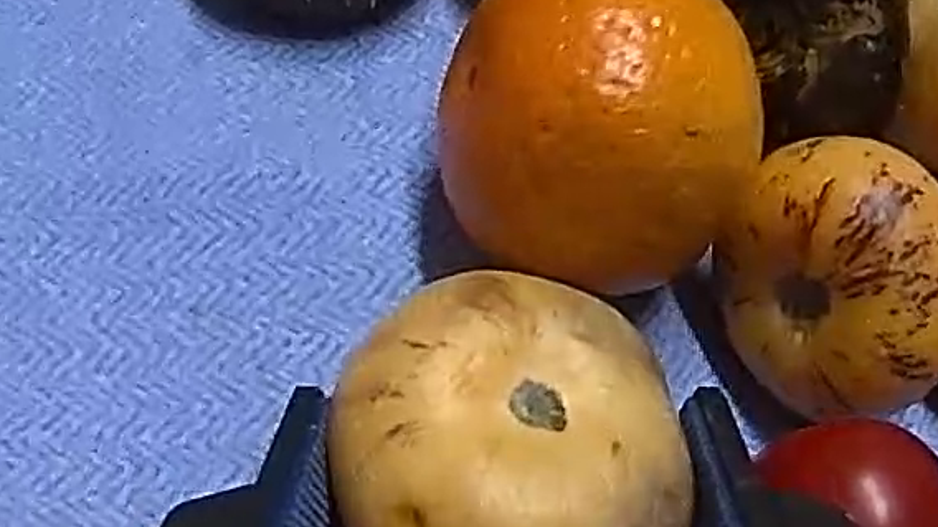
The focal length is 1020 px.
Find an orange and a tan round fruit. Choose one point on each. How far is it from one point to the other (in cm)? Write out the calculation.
Orange: at (603, 103), depth ≈ 12.3 cm
Tan round fruit: at (511, 461), depth ≈ 10.1 cm
Gap across the image ≈ 3.9 cm
Depth gap = 12.3 - 10.1 = 2.2 cm
Straight-line distance = √(gap across the image² + depth gap²) = √(3.9² + 2.2²) = 4.5 cm
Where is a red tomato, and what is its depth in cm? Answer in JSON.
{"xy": [869, 468], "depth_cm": 11.1}
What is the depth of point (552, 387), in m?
0.108
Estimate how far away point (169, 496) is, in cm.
11.9
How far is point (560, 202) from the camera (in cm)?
12.6
